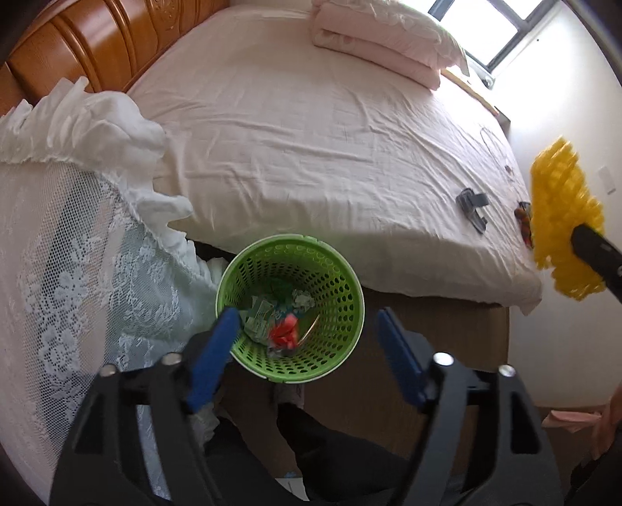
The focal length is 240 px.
camera to the spot at pixel (131,329) distance pls
Roughly is fine. Spell it out.
Answer:
one hundred ninety-five millimetres
What's the depth of the spot at pixel (430,440) in this frame? Roughly is fine. Spell it out.
Answer:
forty-six millimetres
The spot at pixel (426,137) is how far from the camera? Roughly is fine. Spell it out.
Answer:
seven hundred millimetres
Tell me if the spot at pixel (202,228) is nearer to the camera than 700 millimetres.
Answer:
yes
From this vantage point, how far off is the spot at pixel (424,220)? Roughly is fine. Spell it out.
Answer:
five hundred fifty-eight millimetres
In this image, is the spot at pixel (310,126) over 1000 millimetres away from the camera?
Answer:
no
